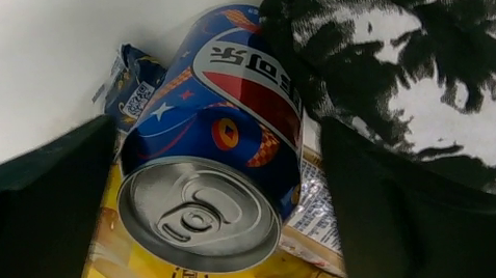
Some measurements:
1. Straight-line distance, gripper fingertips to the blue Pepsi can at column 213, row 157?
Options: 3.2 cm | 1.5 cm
3.2 cm
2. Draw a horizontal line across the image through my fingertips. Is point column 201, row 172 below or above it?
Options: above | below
below
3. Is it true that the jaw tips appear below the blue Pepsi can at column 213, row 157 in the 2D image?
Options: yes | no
no
